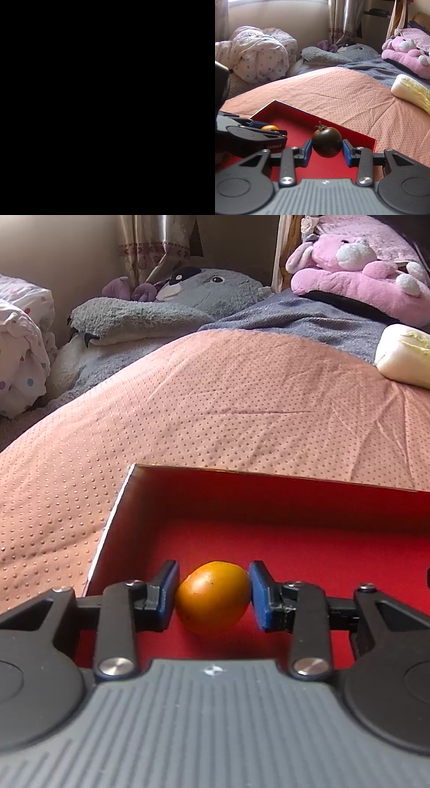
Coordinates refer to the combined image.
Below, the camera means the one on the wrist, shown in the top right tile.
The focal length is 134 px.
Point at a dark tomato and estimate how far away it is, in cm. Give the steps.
Position in the image: (326, 142)
Edge pixels: (320, 156), (333, 128)
Size in the image = sqrt((333 - 320)^2 + (156 - 128)^2) = 31 px
True size: about 3.2 cm
Distance from the camera = focal length * true size / size in the image = 134 * 3.2 / 31 = 13.8 cm
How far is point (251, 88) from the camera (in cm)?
73.6
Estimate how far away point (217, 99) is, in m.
0.077
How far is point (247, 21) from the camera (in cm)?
74.8
